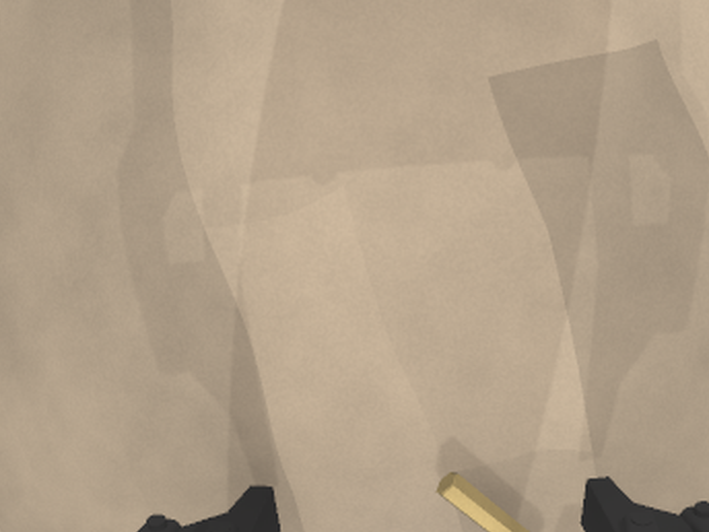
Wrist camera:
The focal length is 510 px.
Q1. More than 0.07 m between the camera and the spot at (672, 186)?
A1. Yes.

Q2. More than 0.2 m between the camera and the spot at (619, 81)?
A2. No.

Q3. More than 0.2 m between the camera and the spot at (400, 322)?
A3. No.

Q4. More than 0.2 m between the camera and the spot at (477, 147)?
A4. No.

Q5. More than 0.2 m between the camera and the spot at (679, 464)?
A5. No.

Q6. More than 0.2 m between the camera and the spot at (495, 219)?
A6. No.

